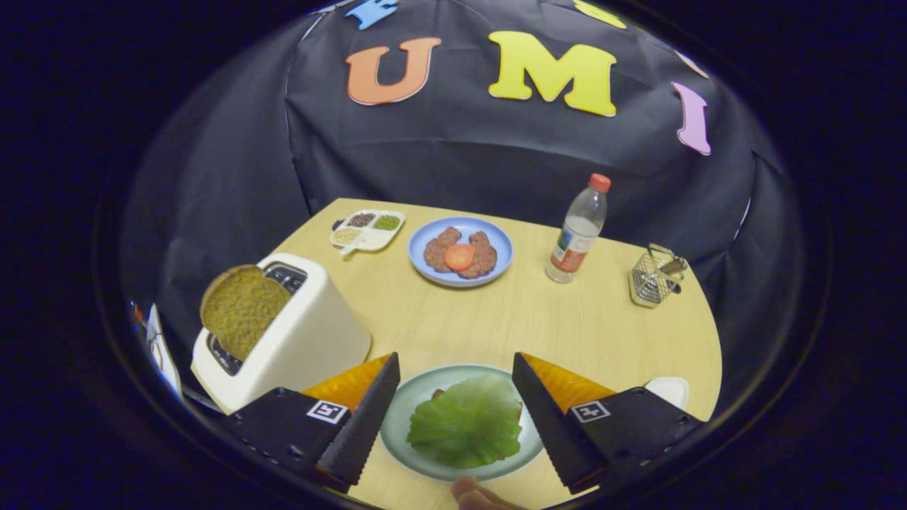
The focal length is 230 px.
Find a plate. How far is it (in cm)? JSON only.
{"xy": [468, 224], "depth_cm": 53.8}
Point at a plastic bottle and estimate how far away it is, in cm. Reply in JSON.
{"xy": [584, 222], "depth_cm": 32.2}
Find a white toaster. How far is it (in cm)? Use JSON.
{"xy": [313, 344], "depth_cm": 18.0}
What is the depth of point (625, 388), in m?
0.227
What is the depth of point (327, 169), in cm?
69.6
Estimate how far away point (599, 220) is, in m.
0.310
